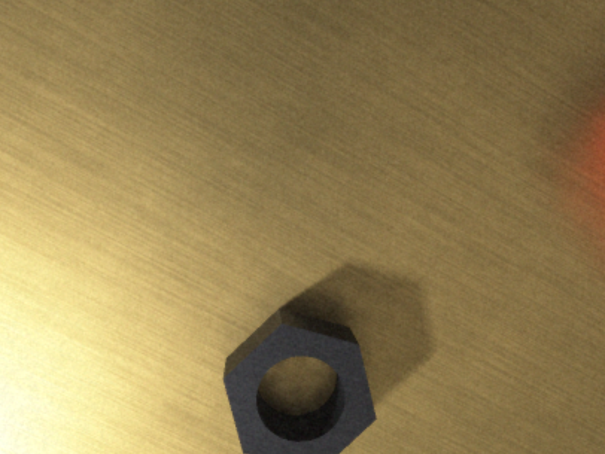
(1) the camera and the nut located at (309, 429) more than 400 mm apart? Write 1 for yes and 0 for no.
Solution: 0
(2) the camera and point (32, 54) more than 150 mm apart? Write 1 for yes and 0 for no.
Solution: 1
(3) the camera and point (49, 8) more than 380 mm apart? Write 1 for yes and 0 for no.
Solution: 0
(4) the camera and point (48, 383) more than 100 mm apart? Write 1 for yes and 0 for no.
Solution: 1
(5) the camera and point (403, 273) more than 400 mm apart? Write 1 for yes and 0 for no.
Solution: 0
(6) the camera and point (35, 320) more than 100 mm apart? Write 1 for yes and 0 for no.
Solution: 1
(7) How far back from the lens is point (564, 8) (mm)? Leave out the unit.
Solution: 203
